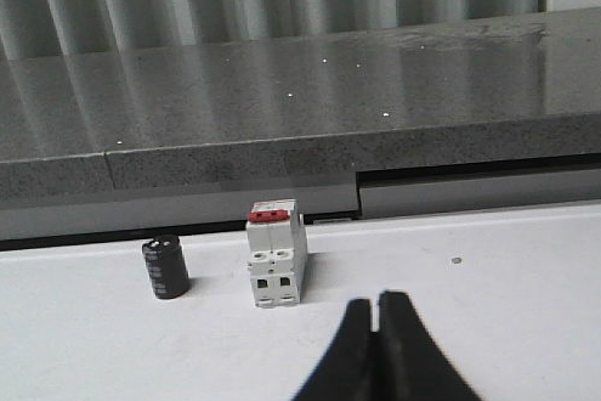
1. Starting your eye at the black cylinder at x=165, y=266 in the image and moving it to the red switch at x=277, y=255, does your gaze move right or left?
right
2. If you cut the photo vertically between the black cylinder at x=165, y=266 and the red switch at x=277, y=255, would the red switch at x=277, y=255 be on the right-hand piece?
yes
